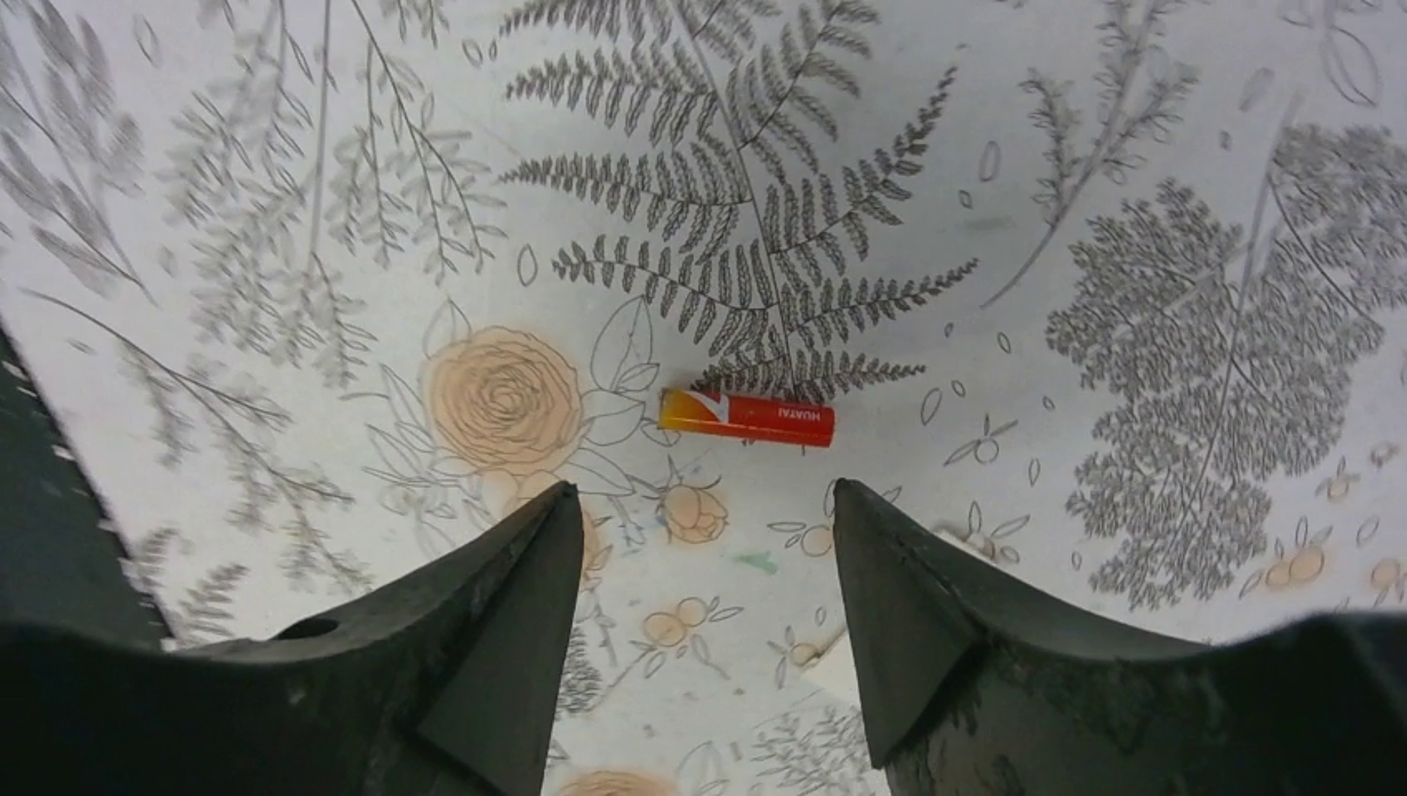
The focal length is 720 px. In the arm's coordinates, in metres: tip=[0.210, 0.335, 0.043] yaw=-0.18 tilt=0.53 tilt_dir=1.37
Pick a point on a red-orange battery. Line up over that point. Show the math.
Red-orange battery: pixel (705, 413)
Going straight down, the gripper lands at: (705, 433)
Gap right in the image ~ 0.000 m
Gap up in the image ~ 0.005 m
Image right, in the arm's axes = (cos(yaw), sin(yaw)) = (cos(-0.18), sin(-0.18)) = (0.984, -0.179)
Image up, in the arm's axes = (-sin(yaw), cos(yaw)) = (0.179, 0.984)
Move = gap right * image right + gap up * image up = 0.000 * (0.984, -0.179) + 0.005 * (0.179, 0.984) = (0.001, 0.005) m
New position = tip + move = (0.210, 0.335) + (0.001, 0.005) = (0.211, 0.340) m
Distance to move = sqrt(0.001**2 + 0.005**2) = 0.005 m
Lined up before moving (within 0.02 m)? 0.005 < 0.02, so yes
